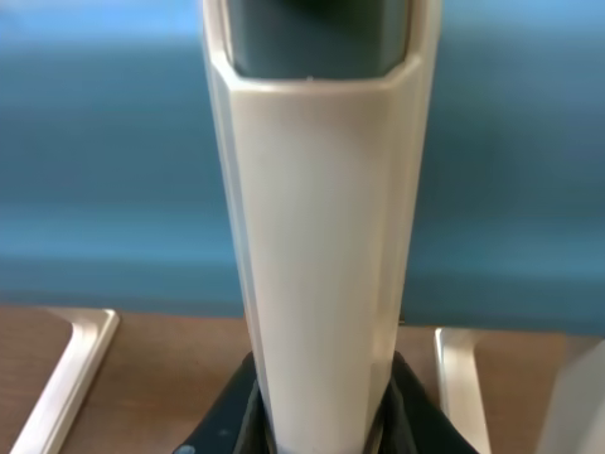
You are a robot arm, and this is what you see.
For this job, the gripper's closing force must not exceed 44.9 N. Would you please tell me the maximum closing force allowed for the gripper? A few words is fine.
44.9 N at most
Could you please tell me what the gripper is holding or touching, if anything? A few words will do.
A long white tapered device
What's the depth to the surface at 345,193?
5.0 cm
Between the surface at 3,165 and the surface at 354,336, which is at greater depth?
the surface at 3,165
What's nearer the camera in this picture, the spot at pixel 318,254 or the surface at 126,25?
the spot at pixel 318,254
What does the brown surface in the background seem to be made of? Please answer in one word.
Wood
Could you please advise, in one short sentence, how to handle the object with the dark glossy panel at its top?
Grip it gently but securely by its body, and avoid pressing on the dark panel.
